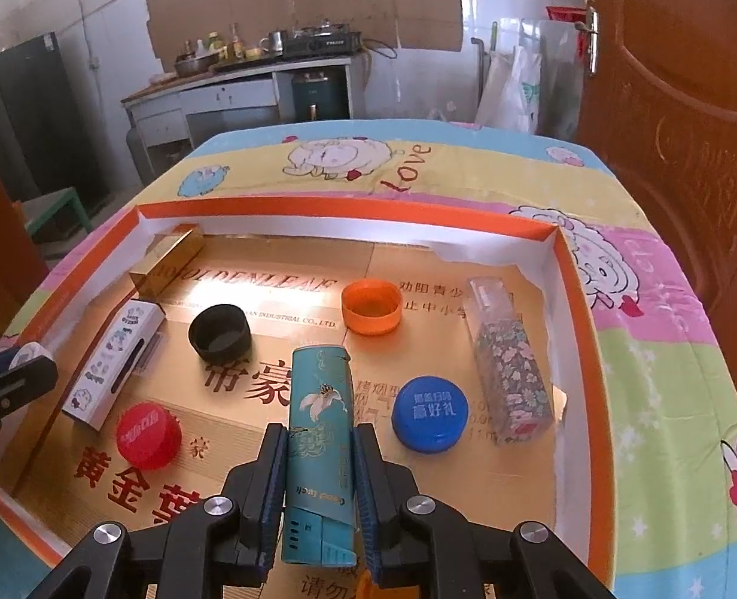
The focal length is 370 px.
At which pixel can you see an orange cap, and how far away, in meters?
(370, 307), 0.186 meters

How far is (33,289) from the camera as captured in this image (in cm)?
23.1

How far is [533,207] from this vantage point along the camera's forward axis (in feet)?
0.923

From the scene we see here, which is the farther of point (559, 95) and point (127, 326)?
point (559, 95)

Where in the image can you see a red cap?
[149, 435]

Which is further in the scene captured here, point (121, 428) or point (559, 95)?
point (559, 95)

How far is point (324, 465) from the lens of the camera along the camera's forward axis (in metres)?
0.106

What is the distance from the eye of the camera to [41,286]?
0.744 feet

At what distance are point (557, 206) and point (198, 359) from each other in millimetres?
297

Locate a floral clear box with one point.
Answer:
(509, 361)

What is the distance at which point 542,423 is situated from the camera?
4.93 inches

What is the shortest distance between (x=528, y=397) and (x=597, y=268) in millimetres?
152

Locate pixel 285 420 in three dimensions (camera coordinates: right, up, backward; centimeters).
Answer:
(-3.4, -5.0, -14.4)

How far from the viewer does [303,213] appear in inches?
8.91

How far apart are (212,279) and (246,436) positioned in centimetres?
11.3

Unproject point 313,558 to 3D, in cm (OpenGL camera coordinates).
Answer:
(-1.4, -7.4, -8.7)

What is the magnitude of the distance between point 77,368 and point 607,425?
0.263 metres

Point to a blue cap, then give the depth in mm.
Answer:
(430, 413), 131 mm

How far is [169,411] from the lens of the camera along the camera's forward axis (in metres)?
0.147

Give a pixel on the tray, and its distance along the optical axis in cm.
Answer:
[578, 313], 15.4 cm

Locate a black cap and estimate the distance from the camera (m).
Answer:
(221, 334), 0.173 m

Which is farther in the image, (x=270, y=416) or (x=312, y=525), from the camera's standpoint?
(x=270, y=416)

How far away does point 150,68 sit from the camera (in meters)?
1.734
